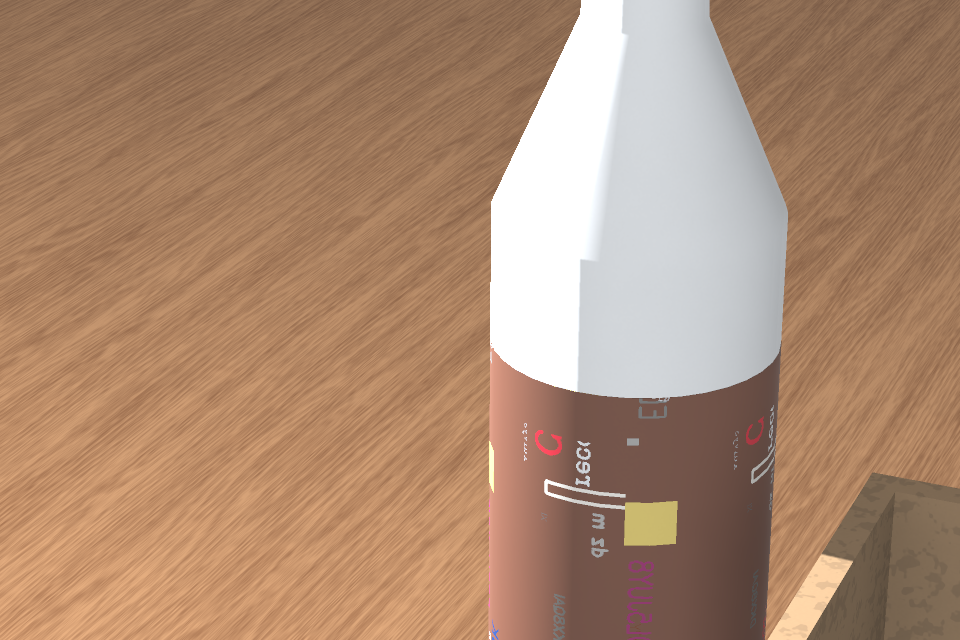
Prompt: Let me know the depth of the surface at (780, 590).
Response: 2.51 metres

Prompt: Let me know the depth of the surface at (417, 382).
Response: 2.94 metres

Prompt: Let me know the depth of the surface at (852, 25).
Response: 4.22 metres

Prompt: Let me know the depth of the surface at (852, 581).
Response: 0.62 metres

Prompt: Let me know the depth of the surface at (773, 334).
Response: 0.65 metres

